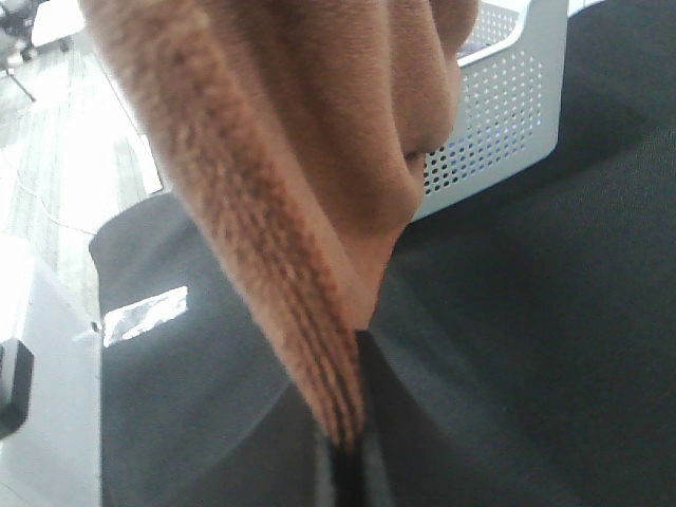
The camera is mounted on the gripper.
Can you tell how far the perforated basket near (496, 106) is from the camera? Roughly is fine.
Roughly 47 cm.
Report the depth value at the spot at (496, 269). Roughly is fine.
Roughly 47 cm.
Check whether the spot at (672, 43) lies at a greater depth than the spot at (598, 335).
Yes.
